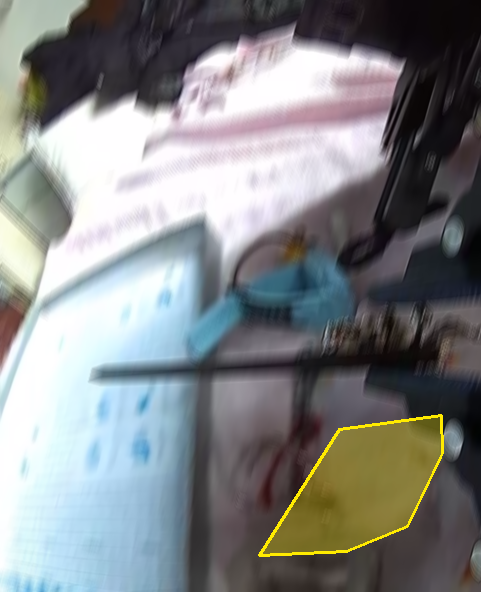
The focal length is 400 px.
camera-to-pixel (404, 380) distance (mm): 95
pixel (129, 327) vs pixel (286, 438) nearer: pixel (286, 438)
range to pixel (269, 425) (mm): 227
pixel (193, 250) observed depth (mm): 389
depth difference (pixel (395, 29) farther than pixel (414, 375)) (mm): 80
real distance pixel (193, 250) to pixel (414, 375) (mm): 315
